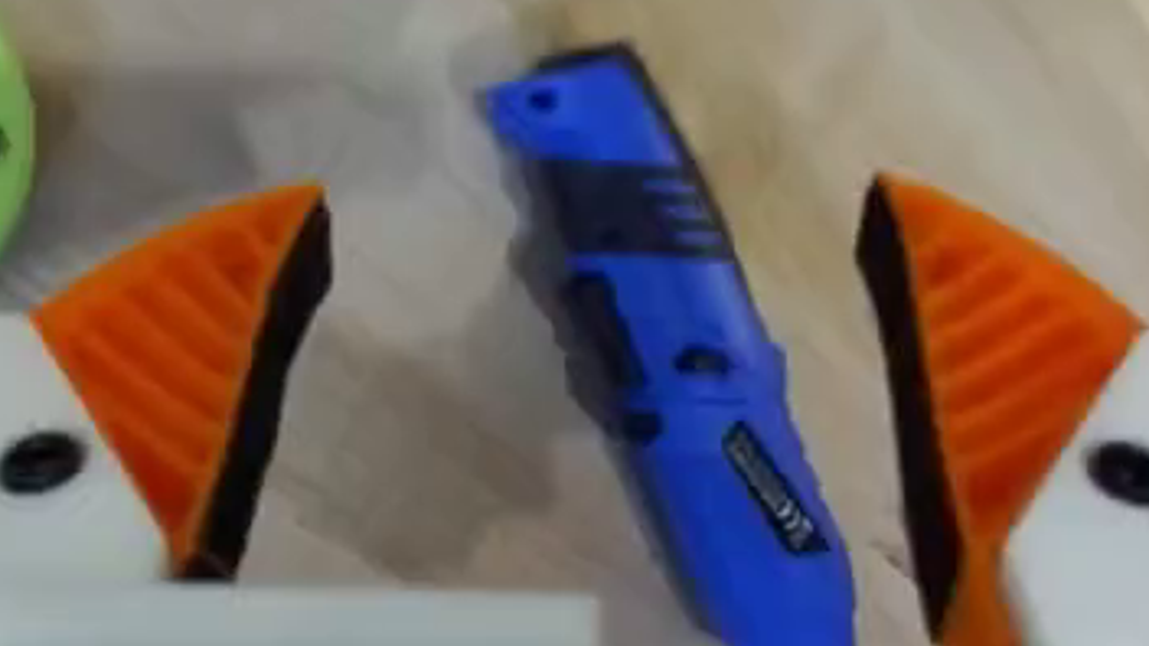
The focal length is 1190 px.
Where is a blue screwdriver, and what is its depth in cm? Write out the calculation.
Position in the image: (657, 301)
Edges: (621, 437), (784, 371)
Size in the image = √((784 − 621)² + (437 − 371)²) = 176 px
True size ≈ 4.8 cm
Distance from the camera = focal length × true size / size in the image = 1190 × 4.8 / 176 = 32.5 cm
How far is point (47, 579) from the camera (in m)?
0.103
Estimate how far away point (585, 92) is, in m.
0.303
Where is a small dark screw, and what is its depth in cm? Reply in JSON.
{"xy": [40, 461], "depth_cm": 11.9}
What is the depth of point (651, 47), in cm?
35.5
